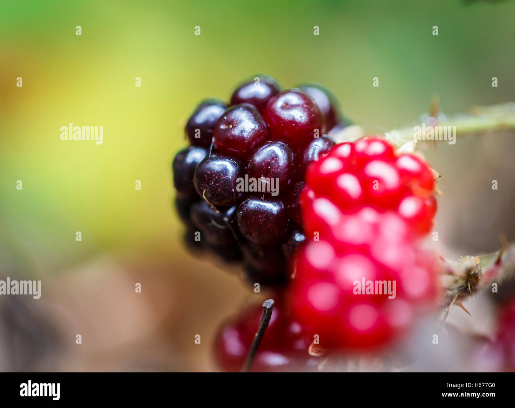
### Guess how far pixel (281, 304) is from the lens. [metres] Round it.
0.06

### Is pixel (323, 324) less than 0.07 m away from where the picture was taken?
Yes

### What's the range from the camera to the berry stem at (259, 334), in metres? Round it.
0.05

